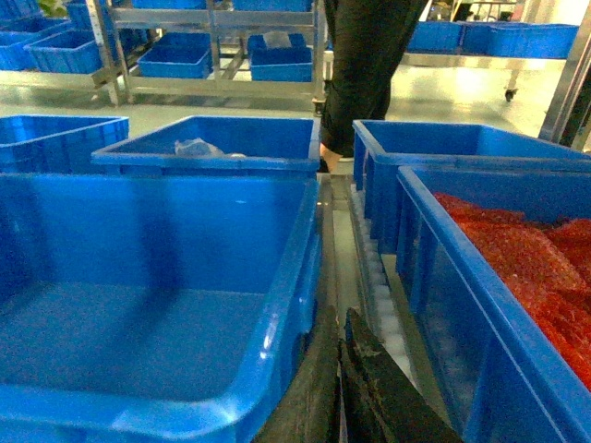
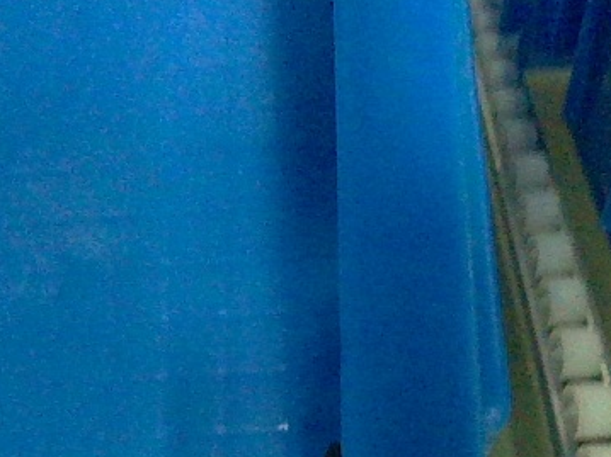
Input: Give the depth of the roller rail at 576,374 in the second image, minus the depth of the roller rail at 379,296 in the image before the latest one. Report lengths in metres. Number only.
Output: -0.172
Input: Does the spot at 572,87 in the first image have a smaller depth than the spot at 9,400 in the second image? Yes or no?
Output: no
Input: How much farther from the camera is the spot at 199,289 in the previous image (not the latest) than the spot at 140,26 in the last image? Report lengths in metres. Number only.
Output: 0.203
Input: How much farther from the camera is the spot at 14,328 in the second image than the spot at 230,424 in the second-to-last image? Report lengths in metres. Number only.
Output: 0.115
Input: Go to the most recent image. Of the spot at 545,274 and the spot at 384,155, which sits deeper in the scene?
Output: spot at 545,274
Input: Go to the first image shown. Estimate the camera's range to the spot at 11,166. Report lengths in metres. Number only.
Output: 0.629
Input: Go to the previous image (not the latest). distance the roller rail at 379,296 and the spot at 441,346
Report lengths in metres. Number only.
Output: 0.169
